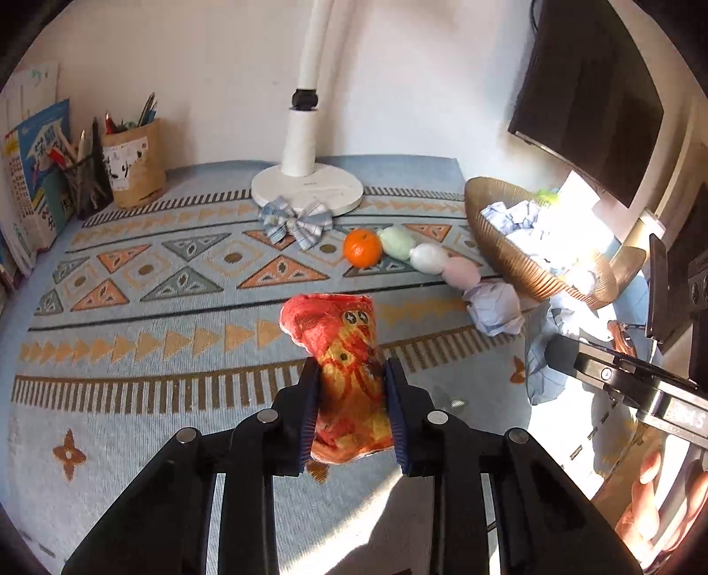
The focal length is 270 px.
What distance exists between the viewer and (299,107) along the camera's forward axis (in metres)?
0.290

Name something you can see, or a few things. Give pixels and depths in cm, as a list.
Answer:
- woven basket [509, 248]: 23.4 cm
- brown pen holder [133, 168]: 24.5 cm
- plaid bow [297, 221]: 27.8 cm
- red-and-orange snack packet [343, 354]: 10.3 cm
- patterned cloth [177, 310]: 19.8 cm
- orange [363, 248]: 25.3 cm

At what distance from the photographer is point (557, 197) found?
0.490 meters

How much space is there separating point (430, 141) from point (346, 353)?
49.2 centimetres

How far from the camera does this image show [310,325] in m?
0.112

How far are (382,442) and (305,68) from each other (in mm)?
381

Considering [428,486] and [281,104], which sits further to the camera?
[281,104]

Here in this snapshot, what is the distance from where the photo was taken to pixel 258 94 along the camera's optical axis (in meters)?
0.308

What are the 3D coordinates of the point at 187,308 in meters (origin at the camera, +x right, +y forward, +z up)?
(-0.139, 0.202, -0.011)

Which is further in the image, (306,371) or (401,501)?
(401,501)

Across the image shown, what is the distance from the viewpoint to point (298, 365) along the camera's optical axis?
18.9cm

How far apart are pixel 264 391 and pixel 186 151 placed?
396 millimetres

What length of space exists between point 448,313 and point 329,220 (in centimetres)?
16.4

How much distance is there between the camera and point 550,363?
0.116 m

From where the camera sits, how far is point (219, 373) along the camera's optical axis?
171 mm

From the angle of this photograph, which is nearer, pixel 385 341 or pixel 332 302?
pixel 332 302

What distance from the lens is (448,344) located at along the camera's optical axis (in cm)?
22.3

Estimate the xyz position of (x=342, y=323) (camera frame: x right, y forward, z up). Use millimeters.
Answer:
(-3, 112, -12)
